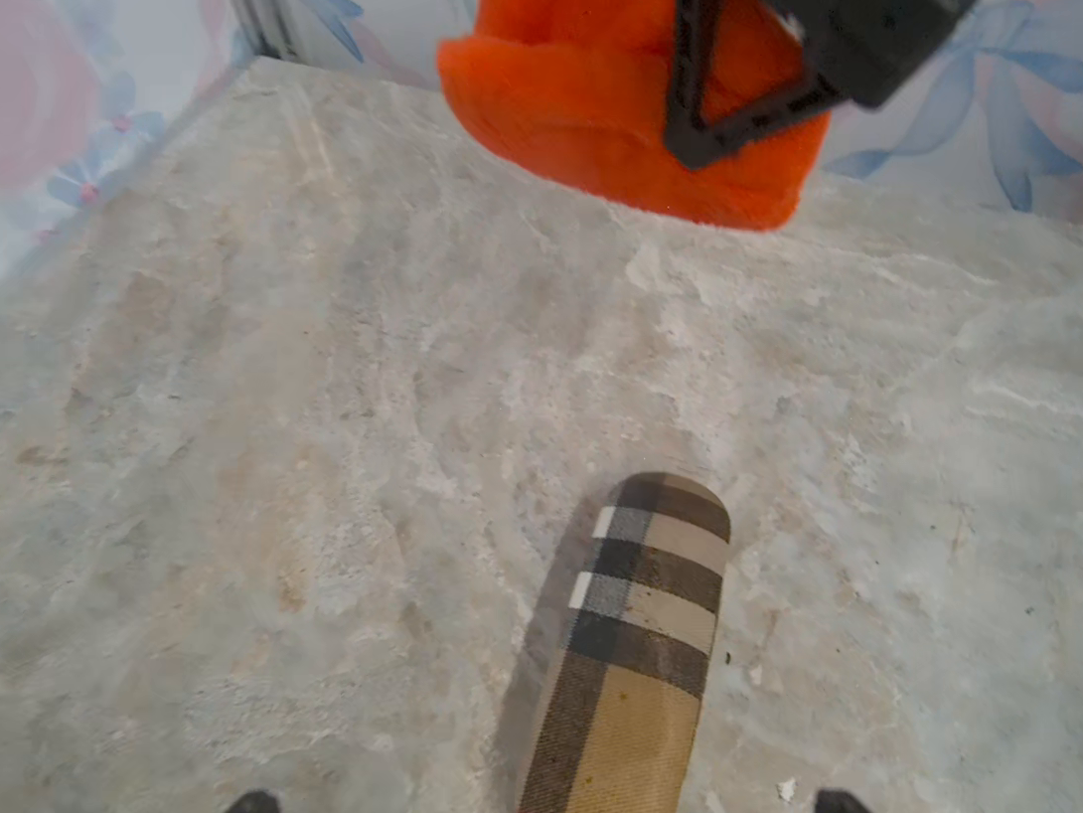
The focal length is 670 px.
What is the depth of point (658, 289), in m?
0.412
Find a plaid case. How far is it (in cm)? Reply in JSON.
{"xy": [626, 679], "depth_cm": 26.1}
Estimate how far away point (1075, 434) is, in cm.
34.9
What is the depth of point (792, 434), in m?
0.356
